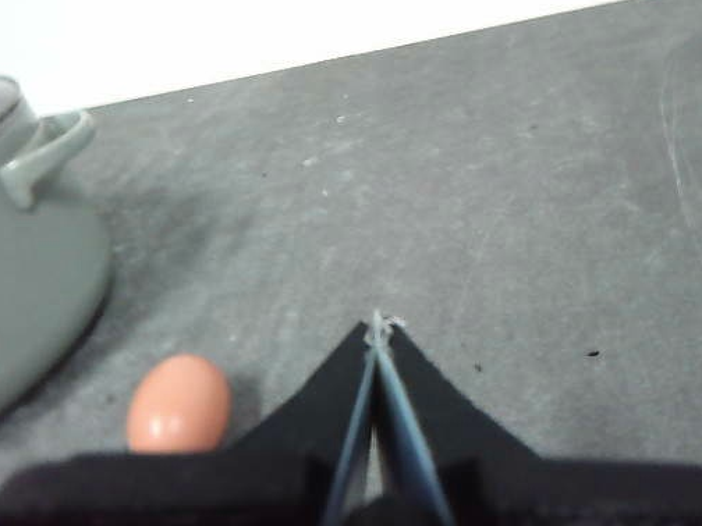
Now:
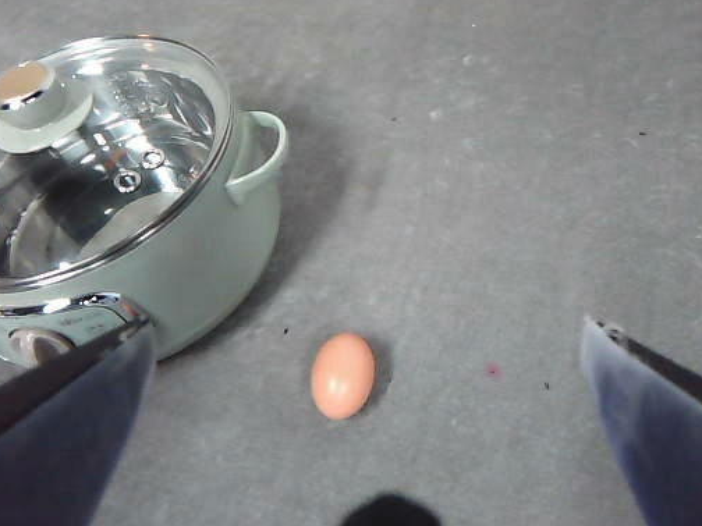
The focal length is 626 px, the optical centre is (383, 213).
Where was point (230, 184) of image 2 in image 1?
[4, 170]
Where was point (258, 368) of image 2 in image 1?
[61, 452]
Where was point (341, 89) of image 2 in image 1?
[205, 166]
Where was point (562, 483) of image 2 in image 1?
hidden
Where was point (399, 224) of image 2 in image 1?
[269, 257]
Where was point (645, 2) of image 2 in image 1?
[510, 48]
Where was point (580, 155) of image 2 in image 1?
[472, 155]
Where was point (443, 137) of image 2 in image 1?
[320, 176]
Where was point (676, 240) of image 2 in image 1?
[598, 194]
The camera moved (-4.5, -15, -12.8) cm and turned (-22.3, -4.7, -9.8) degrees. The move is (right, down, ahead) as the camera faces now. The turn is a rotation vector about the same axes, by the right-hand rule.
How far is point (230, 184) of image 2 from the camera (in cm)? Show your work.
Same point in image 1: (4, 170)
Lens distortion: small
Corrected for the turn = (4, 170) rotated by (22.3, 4.7, 9.8) degrees = (63, -155)
Disparity in y = -155 - 184 = -339 px
Pixels from centre = -155 - 213 = -368 px
Depth = (focal length * move down - pixels from centre * move ahead) / disparity = (626 * (-15) - (-368) * (-12.8)) / (-339) = (-9390 - 4710.4) / (-339) = -14100.4 / (-339) = 41.6 cm
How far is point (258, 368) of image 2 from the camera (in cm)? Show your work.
Same point in image 1: (61, 452)
Lens distortion: small
Corrected for the turn = (61, 452) rotated by (22.3, 4.7, 9.8) degrees = (125, 147)
Disparity in y = 147 - 368 = -221 px
Pixels from centre = 147 - 213 = -66 px
Depth = (focal length * move down - pixels from centre * move ahead) / disparity = (626 * (-15) - (-66) * (-12.8)) / (-221) = (-9390 - 844.8) / (-221) = -10234.8 / (-221) = 46.3 cm
